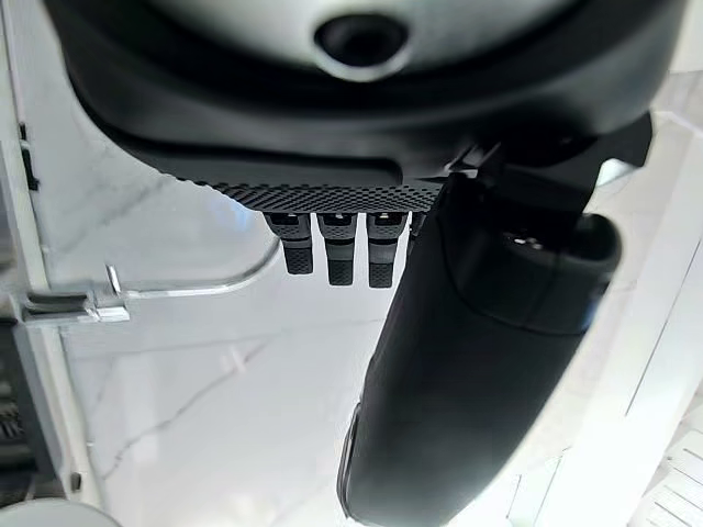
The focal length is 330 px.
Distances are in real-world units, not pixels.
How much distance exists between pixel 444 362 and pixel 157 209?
561 millimetres

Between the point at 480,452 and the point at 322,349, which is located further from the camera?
the point at 322,349

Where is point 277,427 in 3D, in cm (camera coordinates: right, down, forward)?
(-20.7, 34.4, 76.4)

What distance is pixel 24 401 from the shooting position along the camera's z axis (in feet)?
1.168

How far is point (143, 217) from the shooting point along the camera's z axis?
0.500 meters

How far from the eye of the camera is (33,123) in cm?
40.5

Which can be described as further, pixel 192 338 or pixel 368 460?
pixel 192 338

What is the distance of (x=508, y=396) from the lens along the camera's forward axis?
7.2 cm

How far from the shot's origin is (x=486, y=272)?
0.198ft

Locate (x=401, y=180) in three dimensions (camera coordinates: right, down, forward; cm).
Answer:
(0.7, -2.0, 6.9)

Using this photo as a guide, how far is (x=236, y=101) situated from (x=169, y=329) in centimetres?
61.8

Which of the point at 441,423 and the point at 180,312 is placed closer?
the point at 441,423

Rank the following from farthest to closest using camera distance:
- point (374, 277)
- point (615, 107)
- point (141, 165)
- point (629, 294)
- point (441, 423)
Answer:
point (629, 294) → point (141, 165) → point (374, 277) → point (441, 423) → point (615, 107)

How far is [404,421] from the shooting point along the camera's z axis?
0.083 meters

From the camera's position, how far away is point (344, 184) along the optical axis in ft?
0.242

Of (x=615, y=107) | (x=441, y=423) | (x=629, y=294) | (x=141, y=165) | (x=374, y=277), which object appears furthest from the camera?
(x=629, y=294)

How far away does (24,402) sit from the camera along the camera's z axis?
0.356 meters

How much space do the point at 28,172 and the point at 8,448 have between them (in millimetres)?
324

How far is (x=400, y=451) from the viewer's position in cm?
8.5

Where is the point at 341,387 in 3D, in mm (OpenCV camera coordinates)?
(-67, 273, 830)

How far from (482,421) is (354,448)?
40 millimetres

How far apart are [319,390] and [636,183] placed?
105.4 centimetres

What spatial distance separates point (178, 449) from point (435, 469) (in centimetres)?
73.9
